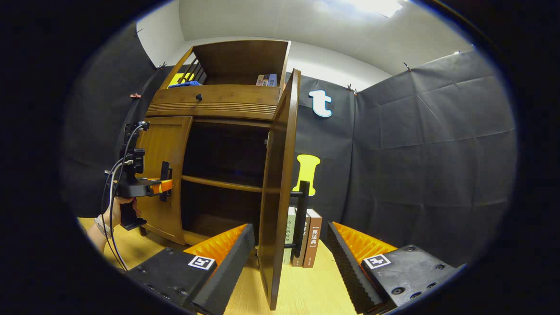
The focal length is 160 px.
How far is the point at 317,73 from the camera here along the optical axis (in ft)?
4.13

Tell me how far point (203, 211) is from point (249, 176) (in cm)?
37.6

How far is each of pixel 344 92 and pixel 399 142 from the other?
73.4 centimetres

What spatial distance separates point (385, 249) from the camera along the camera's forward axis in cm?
6.9

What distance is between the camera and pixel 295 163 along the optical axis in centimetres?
101.7

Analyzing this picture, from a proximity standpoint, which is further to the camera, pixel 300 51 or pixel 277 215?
pixel 300 51

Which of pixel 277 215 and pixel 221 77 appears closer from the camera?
pixel 277 215

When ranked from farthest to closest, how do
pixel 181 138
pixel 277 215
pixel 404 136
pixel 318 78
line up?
pixel 318 78 > pixel 404 136 > pixel 181 138 > pixel 277 215

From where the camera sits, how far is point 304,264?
452 mm

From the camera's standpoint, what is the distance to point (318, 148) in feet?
3.40

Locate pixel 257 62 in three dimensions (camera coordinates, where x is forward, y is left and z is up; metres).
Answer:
(0.759, 0.144, 0.647)

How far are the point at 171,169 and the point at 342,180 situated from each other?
1.02 m

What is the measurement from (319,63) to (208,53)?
49.05 inches

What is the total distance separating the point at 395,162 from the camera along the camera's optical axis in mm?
674

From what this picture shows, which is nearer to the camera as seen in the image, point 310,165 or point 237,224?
point 237,224

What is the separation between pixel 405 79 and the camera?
608 millimetres

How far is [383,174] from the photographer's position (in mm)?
740

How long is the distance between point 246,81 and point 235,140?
468 millimetres

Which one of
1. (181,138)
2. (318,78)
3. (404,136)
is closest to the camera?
(181,138)

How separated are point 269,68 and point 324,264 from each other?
1209 millimetres

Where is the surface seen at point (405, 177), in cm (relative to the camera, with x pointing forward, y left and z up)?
(58.8, -64.4, -12.0)

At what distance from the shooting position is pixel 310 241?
0.46 metres

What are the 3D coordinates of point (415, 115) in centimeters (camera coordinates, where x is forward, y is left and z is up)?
(56.0, -73.3, 26.2)
